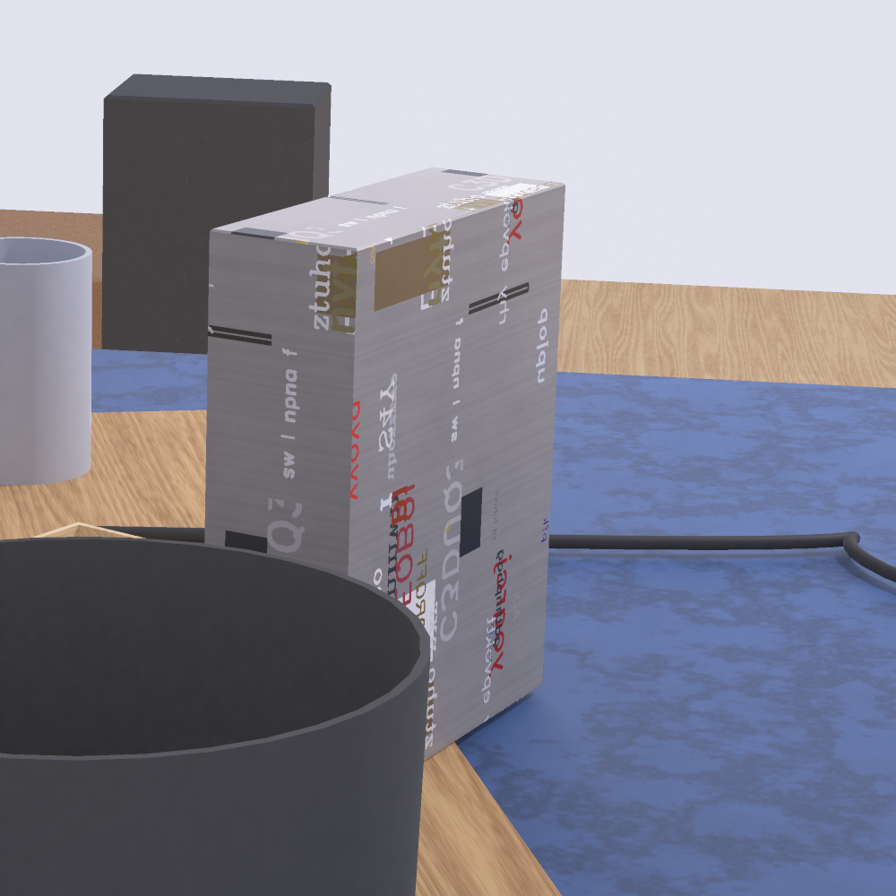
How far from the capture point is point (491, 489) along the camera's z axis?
1.11 metres

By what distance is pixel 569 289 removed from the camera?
18.677 feet

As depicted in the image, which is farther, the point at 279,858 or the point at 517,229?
the point at 517,229

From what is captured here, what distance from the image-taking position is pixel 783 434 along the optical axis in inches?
62.79

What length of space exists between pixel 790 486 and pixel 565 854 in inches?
19.85

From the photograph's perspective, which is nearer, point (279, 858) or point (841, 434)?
point (279, 858)

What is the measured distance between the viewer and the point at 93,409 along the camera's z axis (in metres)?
1.59

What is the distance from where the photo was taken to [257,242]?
1006mm

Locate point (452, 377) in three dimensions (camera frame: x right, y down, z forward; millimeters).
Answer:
(1, -25, 1067)

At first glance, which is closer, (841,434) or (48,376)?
(48,376)

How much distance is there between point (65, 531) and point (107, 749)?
0.33m

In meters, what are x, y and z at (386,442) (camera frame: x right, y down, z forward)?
(-0.021, -0.002, 1.029)

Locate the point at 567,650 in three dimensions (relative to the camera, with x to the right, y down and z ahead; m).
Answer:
(0.049, 0.083, 1.232)

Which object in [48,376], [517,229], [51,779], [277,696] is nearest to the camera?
[51,779]

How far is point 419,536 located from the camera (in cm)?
106.3

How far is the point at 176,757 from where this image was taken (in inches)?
30.35

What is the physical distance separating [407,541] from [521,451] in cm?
9.1

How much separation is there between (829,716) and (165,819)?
1.477 ft

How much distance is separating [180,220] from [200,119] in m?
0.12

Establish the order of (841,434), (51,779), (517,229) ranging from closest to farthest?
1. (51,779)
2. (517,229)
3. (841,434)

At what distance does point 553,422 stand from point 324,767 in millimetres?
374

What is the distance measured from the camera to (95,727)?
968 millimetres

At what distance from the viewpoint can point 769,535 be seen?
1407 millimetres
